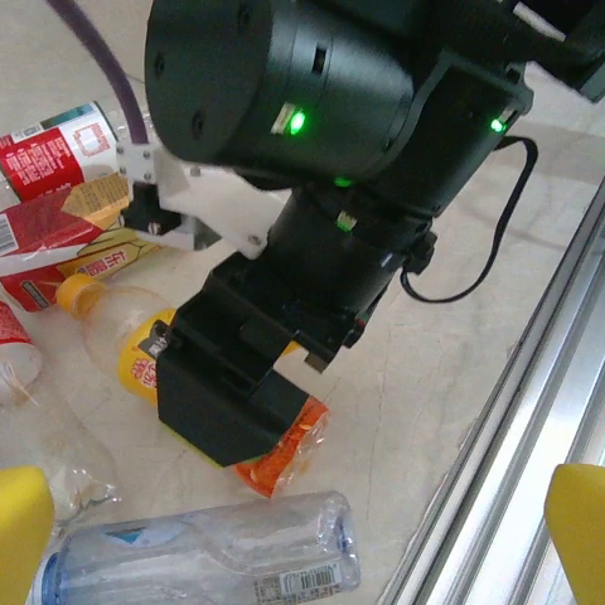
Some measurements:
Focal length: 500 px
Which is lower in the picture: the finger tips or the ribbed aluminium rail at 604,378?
In the picture, the finger tips appear lower than the ribbed aluminium rail at 604,378.
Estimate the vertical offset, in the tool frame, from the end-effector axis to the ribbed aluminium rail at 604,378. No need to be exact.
Go 0.13 metres down.
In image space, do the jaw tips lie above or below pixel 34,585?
In the picture, the jaw tips are above pixel 34,585.
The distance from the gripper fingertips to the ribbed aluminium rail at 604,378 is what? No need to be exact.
Distance is 0.34 metres.
